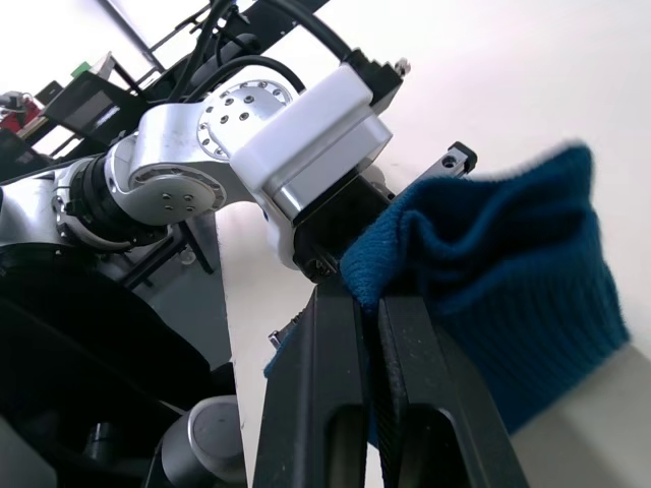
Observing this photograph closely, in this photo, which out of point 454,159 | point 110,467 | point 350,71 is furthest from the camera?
point 110,467

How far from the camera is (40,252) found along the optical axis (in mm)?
281

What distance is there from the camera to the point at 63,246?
0.283 metres

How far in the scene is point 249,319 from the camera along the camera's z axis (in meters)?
0.261

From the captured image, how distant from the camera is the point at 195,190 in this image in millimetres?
228

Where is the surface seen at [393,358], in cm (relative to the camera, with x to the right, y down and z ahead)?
(1.1, 1.8, 6.3)

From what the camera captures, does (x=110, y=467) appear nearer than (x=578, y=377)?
No

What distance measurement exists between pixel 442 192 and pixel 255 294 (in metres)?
0.205

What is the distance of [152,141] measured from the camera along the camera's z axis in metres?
0.214

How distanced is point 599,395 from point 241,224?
0.875 ft

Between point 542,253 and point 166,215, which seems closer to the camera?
point 542,253

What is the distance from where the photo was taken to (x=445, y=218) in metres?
0.088

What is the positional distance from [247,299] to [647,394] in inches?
8.44

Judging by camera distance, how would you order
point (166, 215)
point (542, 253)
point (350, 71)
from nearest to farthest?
1. point (542, 253)
2. point (350, 71)
3. point (166, 215)

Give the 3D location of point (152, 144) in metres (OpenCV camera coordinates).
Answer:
(-0.093, -0.052, 0.213)

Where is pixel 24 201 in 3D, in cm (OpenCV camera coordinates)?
(-21.5, -2.9, 28.2)

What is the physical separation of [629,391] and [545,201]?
95 mm

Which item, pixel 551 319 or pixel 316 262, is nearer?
pixel 551 319

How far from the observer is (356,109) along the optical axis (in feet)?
0.390

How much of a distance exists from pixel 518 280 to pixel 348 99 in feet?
0.229

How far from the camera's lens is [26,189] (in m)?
0.287

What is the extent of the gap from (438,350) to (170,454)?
0.362 m

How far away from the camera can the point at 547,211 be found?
0.086 meters
